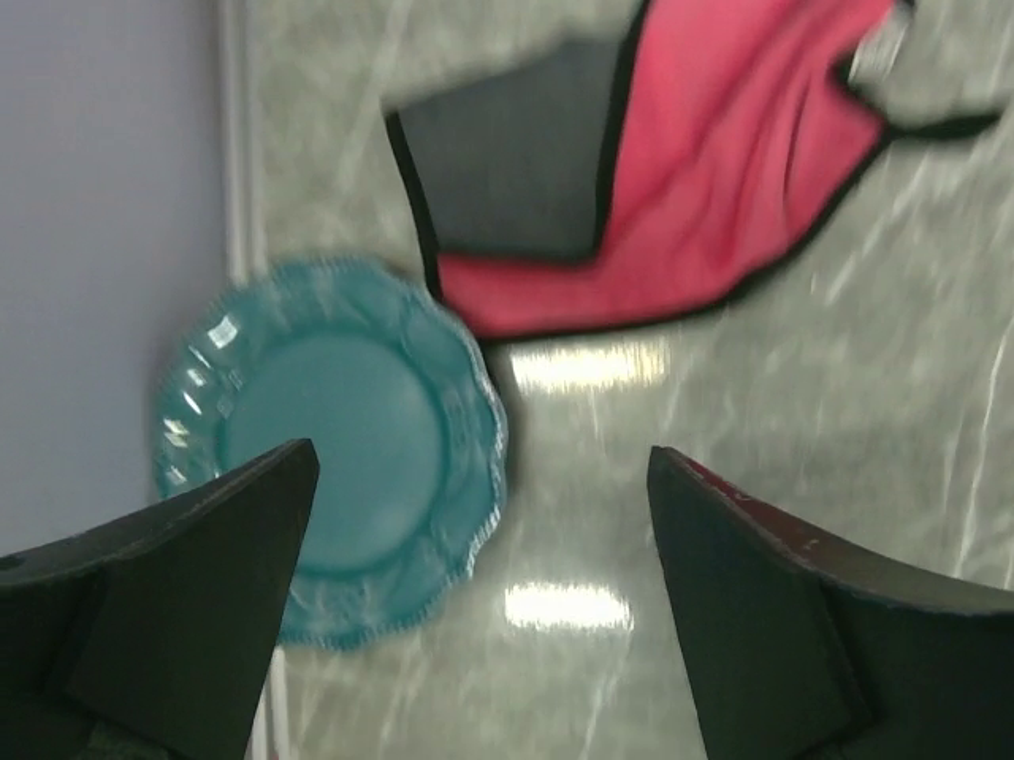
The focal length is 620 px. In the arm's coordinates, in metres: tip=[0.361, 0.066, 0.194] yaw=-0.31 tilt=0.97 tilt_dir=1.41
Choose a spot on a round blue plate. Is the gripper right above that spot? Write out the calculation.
Round blue plate: at (336, 355)
Spot straight below the gripper: (570, 443)
Error right in the image ≈ -0.125 m
Error up in the image ≈ 0.046 m
Image right, in the arm's axes = (cos(yaw), sin(yaw)) = (cos(-0.31), sin(-0.31)) = (0.952, -0.305)
Image up, in the arm's axes = (-sin(yaw), cos(yaw)) = (0.305, 0.952)
Move = error right * image right + error up * image up = -0.125 * (0.952, -0.305) + 0.046 * (0.305, 0.952) = (-0.105, 0.082) m
New position = tip + move = (0.361, 0.066) + (-0.105, 0.082) = (0.256, 0.148) m
Length of the move = sqrt((-0.105)^2 + 0.082^2) = 0.133 m
Lined up (within 0.02 m)? 0.133 >= 0.02, so no
